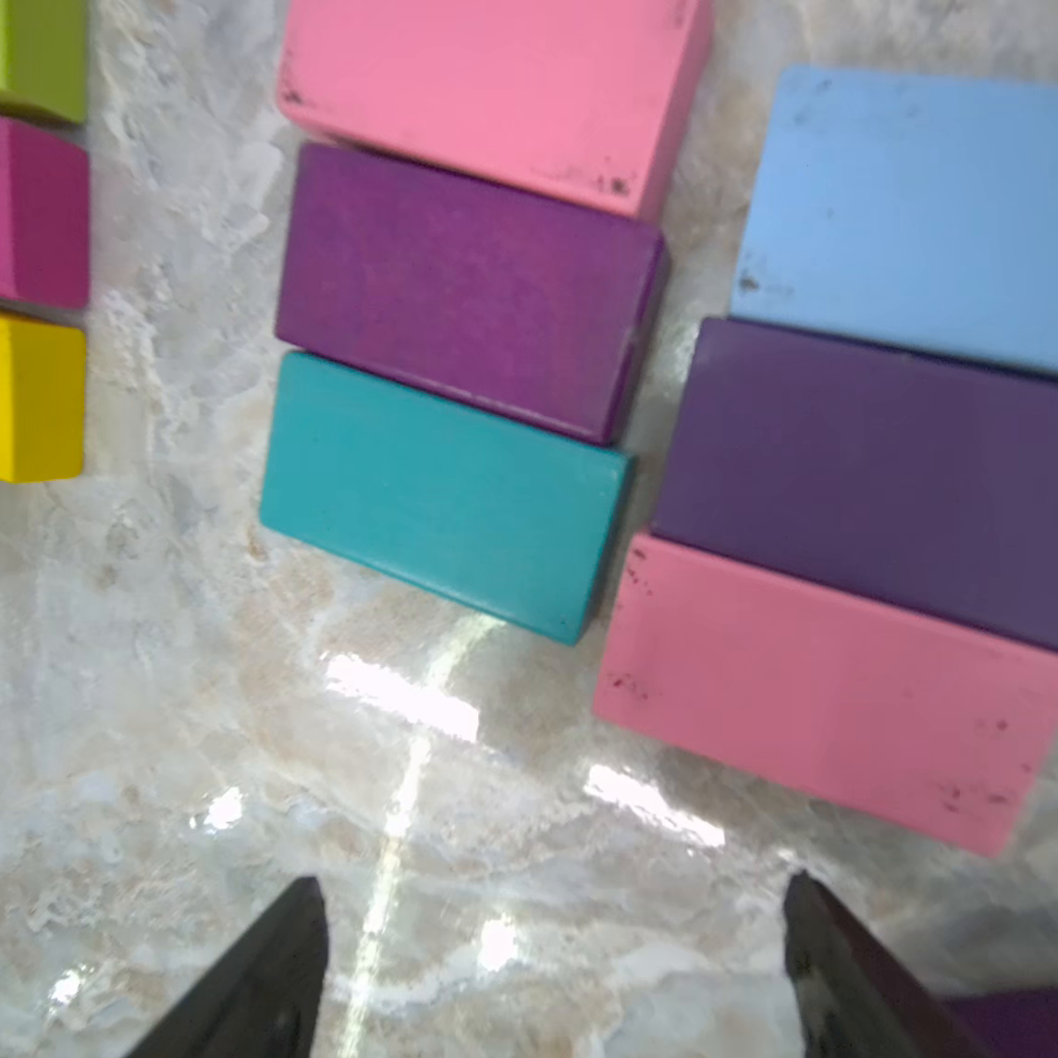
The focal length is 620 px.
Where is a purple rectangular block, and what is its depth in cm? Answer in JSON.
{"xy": [970, 495], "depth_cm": 8.0}
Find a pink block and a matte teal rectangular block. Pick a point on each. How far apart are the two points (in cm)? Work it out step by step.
Pink block: at (891, 710), depth: about 8.7 cm
Matte teal rectangular block: at (422, 487), depth: about 10.0 cm
Difference in the image plane: about 7.5 cm
Depth difference = 10.0 - 8.7 = 1.3 cm
Total distance = sqrt(difference in the image plane^2 + depth difference^2) = sqrt(7.5^2 + 1.3^2) = 7.6 cm
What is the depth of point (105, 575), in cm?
14.0
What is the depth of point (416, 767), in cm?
12.7
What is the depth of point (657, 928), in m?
0.119
